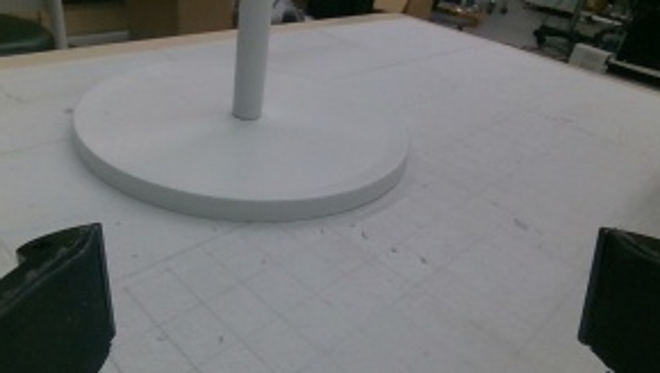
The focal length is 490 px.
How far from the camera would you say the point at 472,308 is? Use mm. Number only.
210
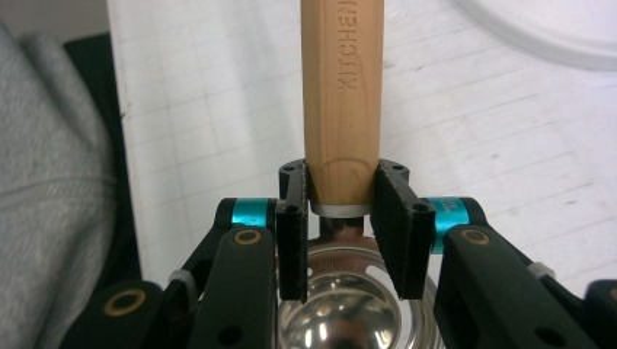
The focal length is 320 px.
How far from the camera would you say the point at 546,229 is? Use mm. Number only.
168
